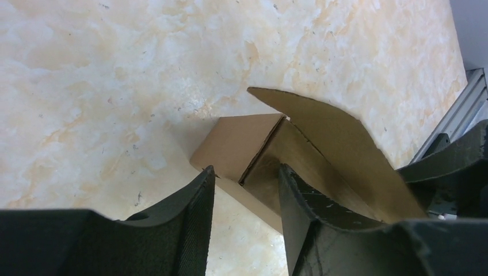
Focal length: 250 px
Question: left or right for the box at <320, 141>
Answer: right

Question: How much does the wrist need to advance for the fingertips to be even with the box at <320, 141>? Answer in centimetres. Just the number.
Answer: 1.1

